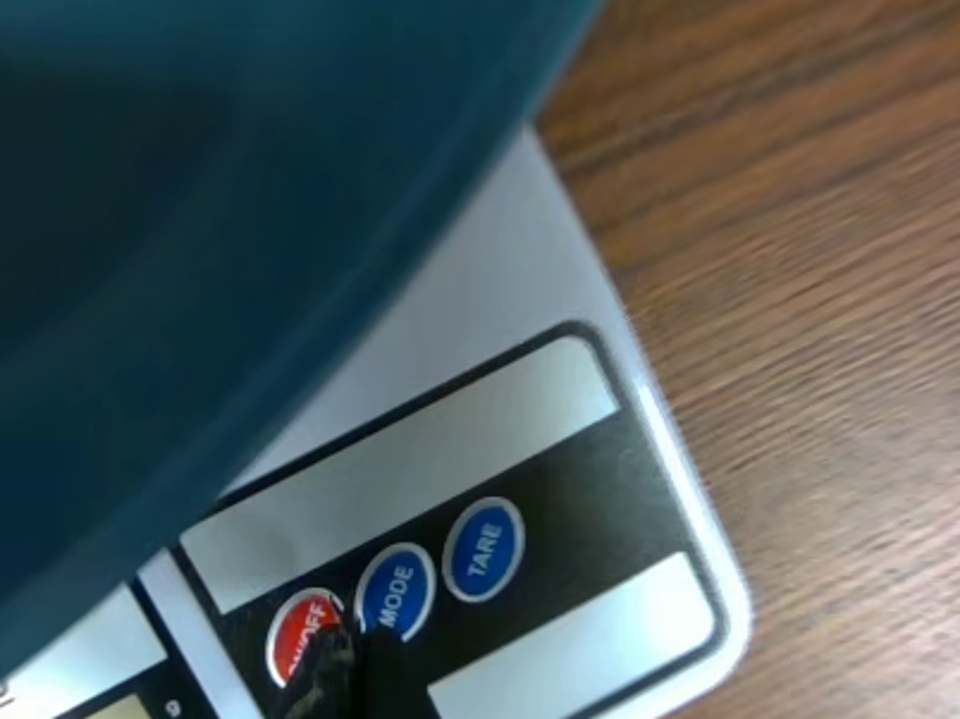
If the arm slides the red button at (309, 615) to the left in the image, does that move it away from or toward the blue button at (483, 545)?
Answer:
away from
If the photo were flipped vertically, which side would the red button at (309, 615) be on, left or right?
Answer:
left
